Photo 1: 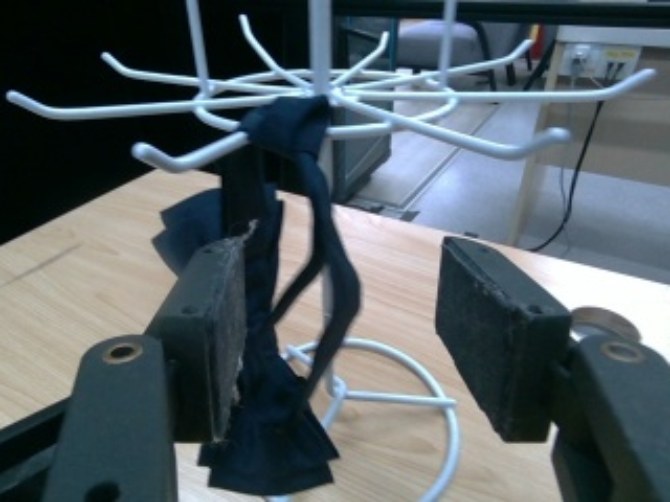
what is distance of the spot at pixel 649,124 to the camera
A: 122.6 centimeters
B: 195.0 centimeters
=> A
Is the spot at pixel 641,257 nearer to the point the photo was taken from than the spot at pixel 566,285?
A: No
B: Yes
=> A
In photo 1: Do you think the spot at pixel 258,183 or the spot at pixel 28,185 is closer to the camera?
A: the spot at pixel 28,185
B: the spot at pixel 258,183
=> B
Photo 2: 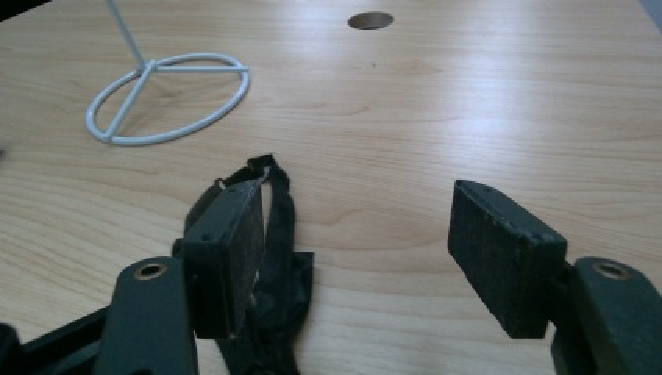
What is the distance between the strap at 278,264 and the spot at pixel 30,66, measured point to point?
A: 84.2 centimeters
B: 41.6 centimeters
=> B
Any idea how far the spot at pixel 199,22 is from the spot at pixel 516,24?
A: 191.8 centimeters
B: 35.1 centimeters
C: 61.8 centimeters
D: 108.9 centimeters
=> B
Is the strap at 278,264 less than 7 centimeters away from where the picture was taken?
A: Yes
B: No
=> B
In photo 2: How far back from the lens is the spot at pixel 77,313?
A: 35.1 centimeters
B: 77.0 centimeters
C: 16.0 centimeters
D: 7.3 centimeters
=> C
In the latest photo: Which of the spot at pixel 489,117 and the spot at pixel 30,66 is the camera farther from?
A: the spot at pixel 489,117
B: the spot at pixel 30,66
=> B
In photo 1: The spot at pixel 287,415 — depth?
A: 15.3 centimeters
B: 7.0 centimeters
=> A
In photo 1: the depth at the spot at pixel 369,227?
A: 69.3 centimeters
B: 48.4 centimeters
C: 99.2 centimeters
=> B
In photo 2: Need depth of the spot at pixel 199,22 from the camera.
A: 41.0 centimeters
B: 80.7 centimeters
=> A
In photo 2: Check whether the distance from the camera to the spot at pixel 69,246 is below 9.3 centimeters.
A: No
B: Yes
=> A
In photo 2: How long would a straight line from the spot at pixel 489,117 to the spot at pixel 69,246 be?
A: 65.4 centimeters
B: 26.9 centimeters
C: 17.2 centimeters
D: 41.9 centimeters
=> B
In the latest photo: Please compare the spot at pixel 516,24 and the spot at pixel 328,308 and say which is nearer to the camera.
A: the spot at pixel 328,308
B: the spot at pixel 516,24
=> A
